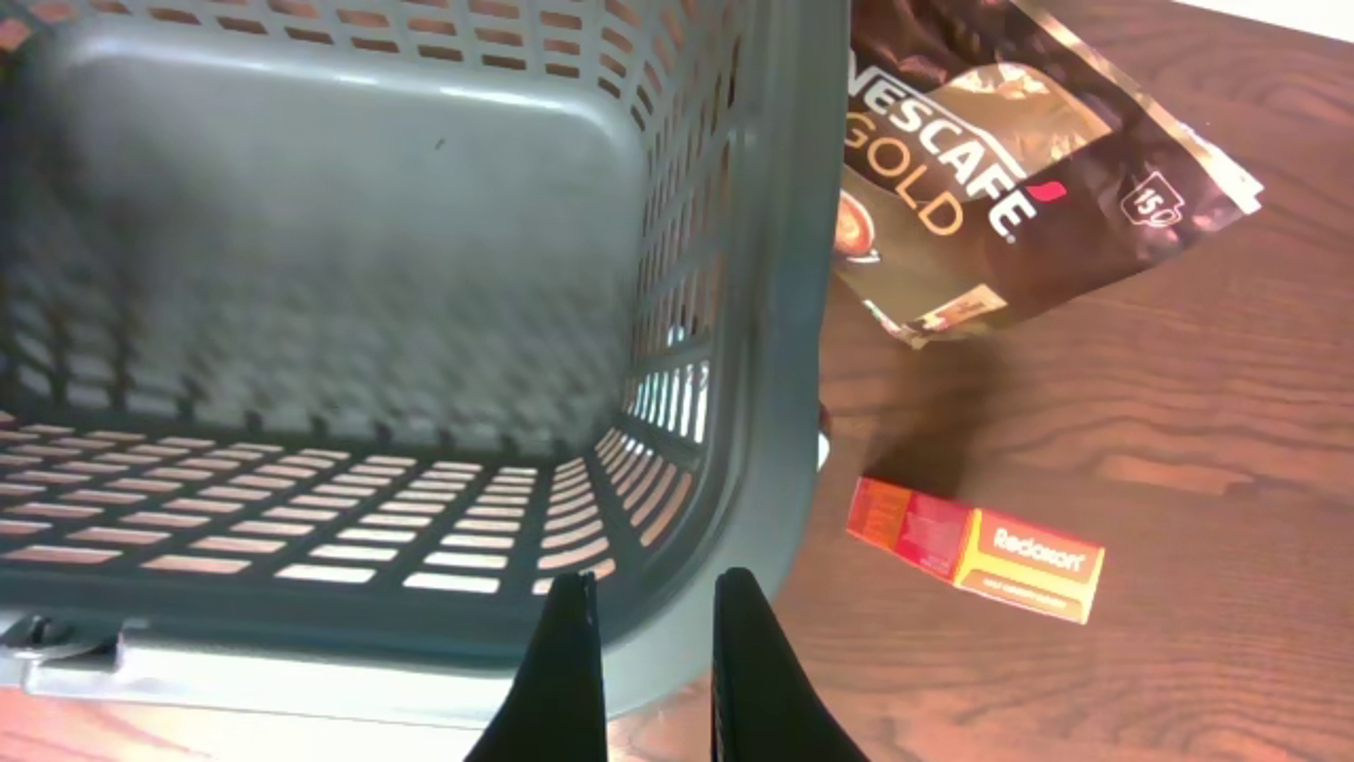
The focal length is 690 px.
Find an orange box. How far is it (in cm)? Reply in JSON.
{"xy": [1003, 559], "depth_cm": 31.3}
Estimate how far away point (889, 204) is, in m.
0.361
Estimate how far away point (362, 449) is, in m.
0.393
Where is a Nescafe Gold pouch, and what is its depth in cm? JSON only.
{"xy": [1031, 183], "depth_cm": 30.9}
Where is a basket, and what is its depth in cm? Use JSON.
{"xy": [415, 233], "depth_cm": 40.8}
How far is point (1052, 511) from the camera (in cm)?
47.0
